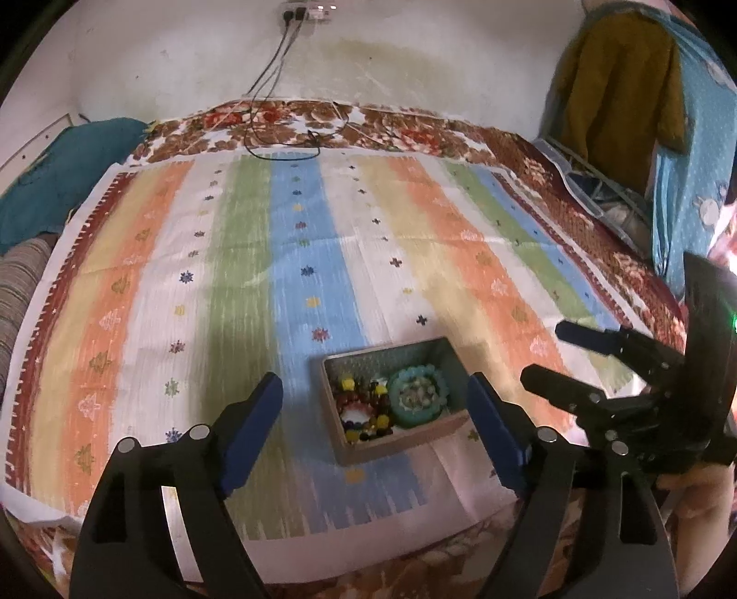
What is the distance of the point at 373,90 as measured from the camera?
0.84 metres

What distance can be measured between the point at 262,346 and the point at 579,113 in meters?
1.42

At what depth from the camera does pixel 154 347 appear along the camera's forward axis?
0.27 meters

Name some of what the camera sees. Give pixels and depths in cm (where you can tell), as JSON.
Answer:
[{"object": "brown floral bedspread", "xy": [369, 125], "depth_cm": 82.2}, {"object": "striped cloth", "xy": [323, 240], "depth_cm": 46.0}, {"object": "coiled teal bead bracelet", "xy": [417, 397]}, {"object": "small open metal box", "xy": [392, 446], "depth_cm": 23.4}]

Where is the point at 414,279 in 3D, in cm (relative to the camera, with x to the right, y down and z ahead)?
(6.5, -3.9, 44.0)

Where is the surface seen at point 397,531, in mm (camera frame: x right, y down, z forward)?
(23, 210, 200)

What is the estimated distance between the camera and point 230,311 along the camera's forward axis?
0.34m

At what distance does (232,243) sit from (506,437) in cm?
45.9

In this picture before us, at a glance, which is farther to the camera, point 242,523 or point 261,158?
point 261,158

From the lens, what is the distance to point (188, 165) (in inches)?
21.81

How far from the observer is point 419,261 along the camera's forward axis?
471 millimetres

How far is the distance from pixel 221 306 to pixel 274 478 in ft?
0.74

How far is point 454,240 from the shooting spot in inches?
20.98

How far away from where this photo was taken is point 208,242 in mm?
407

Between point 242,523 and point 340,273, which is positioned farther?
point 340,273

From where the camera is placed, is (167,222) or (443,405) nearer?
(443,405)

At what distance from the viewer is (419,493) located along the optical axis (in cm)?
23.1

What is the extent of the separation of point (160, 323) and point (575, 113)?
1.52m
